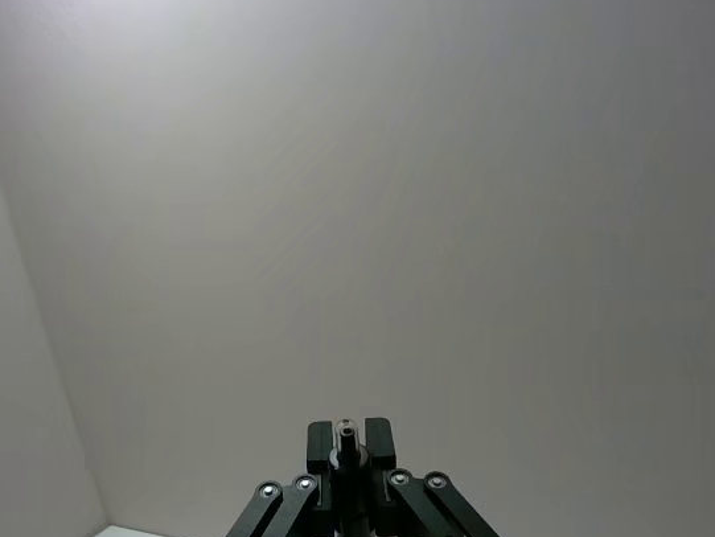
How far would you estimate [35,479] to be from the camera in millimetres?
715

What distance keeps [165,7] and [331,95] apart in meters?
0.216

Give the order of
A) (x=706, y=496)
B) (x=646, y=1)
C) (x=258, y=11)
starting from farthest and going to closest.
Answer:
(x=258, y=11) > (x=706, y=496) > (x=646, y=1)

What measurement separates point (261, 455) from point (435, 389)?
0.824 ft

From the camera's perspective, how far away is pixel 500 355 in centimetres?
45.3

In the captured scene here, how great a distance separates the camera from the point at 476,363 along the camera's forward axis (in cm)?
46.4

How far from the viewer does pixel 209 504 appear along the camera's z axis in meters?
0.679

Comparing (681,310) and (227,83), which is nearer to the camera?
(681,310)

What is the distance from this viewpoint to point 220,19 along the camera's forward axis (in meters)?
0.506

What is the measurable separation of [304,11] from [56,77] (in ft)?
1.203

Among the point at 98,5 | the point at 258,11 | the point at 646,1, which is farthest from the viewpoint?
the point at 98,5

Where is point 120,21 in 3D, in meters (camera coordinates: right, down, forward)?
(-0.260, -0.271, 0.563)

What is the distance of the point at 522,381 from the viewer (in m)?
0.449

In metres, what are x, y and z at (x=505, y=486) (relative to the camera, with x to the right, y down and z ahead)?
(0.136, 0.201, 0.479)

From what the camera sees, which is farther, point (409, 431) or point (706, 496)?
point (409, 431)

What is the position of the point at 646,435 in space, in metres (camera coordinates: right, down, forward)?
(0.229, 0.133, 0.416)

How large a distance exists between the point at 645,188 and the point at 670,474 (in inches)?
8.94

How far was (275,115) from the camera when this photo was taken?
0.502m

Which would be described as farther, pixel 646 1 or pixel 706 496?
pixel 706 496

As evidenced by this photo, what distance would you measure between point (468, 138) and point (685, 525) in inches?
14.01

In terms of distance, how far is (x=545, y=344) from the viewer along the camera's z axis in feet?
1.424

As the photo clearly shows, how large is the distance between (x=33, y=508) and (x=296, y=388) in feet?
1.537

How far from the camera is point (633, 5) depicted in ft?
1.176
